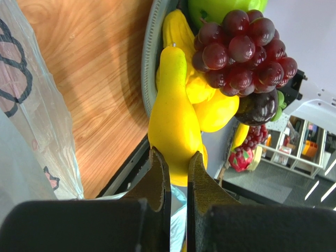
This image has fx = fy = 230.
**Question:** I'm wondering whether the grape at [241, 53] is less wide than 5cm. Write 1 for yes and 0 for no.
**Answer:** 1

